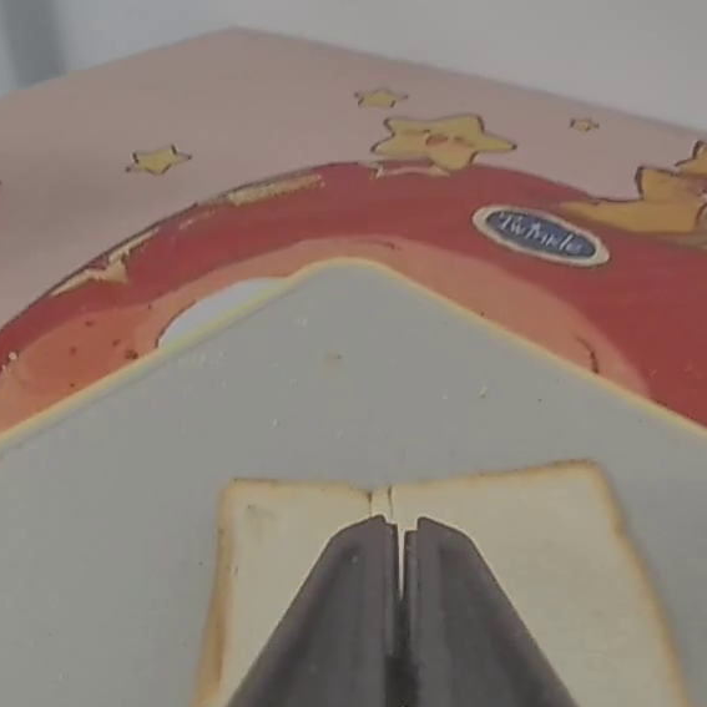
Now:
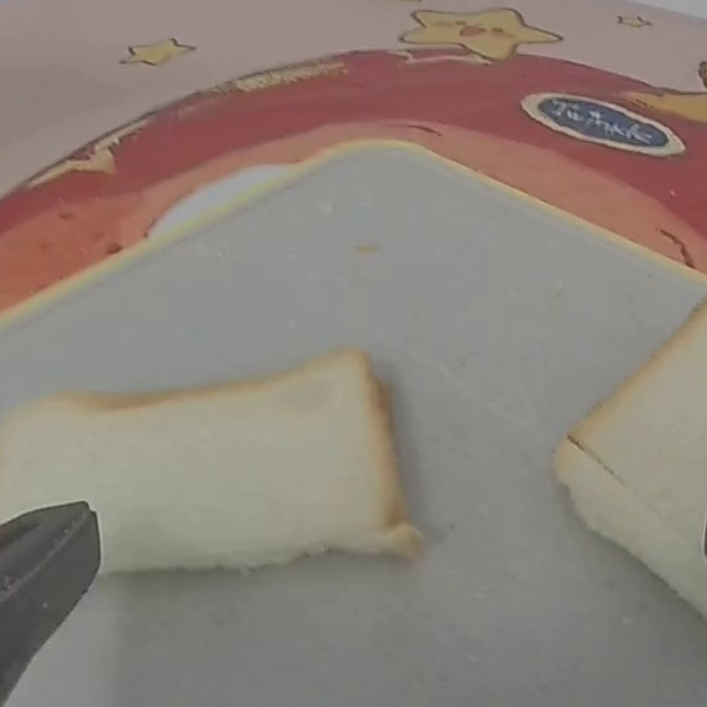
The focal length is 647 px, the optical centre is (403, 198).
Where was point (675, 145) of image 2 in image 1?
[601, 255]
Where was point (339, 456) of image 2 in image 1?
[307, 528]
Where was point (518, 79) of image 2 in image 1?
[472, 191]
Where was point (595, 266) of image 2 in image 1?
[516, 373]
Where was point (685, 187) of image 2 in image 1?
[604, 296]
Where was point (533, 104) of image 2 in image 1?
[482, 217]
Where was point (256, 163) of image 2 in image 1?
[246, 278]
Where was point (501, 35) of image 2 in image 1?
[462, 144]
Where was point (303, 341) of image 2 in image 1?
[283, 437]
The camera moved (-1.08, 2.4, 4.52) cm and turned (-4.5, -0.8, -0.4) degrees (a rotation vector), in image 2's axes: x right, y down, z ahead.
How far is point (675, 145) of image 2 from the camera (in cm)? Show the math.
Match in image 1: (601, 255)
Lens distortion: too large to triangulate
Estimated depth: about 23.1 cm
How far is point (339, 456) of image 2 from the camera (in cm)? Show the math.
Match in image 1: (307, 528)
Lens distortion: too large to triangulate
Estimated depth: about 11.1 cm
